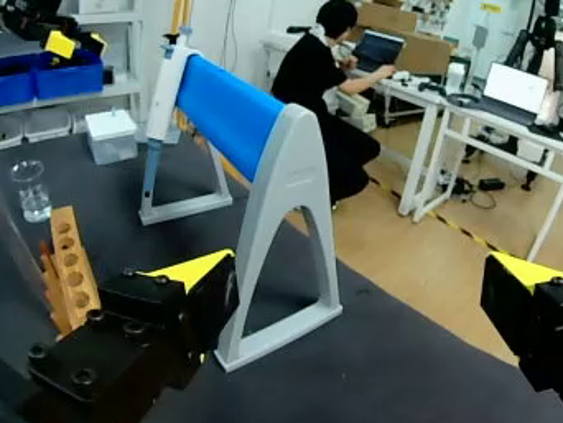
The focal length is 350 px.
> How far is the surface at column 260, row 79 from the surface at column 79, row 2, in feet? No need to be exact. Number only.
6
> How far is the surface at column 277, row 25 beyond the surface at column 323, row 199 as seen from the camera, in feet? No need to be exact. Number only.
8
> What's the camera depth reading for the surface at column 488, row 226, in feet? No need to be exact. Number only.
6
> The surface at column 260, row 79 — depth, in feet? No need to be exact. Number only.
10
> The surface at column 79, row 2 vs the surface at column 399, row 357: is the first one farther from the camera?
yes
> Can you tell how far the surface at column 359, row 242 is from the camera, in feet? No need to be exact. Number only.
6
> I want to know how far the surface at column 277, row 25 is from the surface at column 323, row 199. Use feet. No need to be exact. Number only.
10
